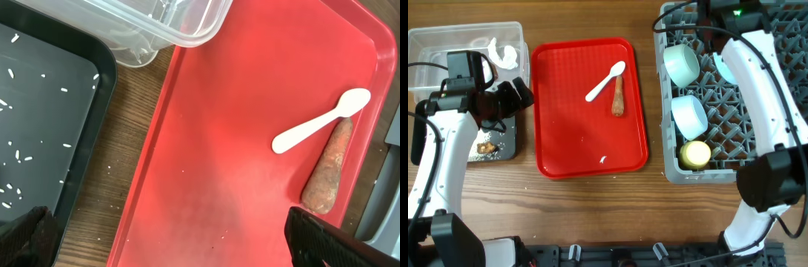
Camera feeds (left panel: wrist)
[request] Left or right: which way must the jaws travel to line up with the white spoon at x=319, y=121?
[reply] Right
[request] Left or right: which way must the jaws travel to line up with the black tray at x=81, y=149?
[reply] Left
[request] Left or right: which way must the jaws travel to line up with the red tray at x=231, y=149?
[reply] Right
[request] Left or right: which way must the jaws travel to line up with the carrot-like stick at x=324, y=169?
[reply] Right
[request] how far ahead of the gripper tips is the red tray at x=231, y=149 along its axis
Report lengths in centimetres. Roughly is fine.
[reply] About 16 centimetres
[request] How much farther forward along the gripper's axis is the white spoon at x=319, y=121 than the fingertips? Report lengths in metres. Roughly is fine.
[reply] About 0.20 metres
